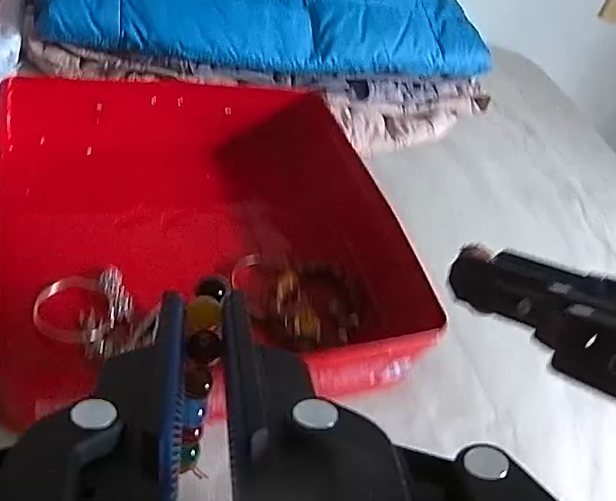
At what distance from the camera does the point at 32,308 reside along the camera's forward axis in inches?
11.91

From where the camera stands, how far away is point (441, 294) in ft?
1.459

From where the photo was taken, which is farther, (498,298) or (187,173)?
(187,173)

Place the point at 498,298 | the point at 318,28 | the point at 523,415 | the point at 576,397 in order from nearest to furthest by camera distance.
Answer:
1. the point at 498,298
2. the point at 523,415
3. the point at 576,397
4. the point at 318,28

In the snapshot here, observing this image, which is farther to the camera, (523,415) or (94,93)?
(523,415)

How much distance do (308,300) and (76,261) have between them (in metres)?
0.159

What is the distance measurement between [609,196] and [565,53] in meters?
0.480

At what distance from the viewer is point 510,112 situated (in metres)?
0.747

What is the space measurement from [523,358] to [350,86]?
0.303m

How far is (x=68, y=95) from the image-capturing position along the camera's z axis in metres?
0.354

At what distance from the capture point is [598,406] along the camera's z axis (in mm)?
431

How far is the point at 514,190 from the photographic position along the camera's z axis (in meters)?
0.599

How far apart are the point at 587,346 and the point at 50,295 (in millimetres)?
292

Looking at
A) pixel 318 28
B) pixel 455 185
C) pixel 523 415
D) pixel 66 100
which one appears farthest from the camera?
pixel 455 185

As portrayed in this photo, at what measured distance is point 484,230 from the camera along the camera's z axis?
1.727ft

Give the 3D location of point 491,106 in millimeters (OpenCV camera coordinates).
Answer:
(264, -190, 732)

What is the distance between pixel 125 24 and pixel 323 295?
0.271 metres

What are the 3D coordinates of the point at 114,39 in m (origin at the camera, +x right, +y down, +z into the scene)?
(-0.158, -0.176, 0.419)

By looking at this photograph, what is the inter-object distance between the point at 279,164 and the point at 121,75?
16.0cm

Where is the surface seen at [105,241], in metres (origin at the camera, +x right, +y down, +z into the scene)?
(-0.135, -0.004, 0.356)

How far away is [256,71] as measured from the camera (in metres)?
0.502

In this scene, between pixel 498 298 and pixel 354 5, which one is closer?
pixel 498 298

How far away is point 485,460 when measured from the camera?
0.246ft
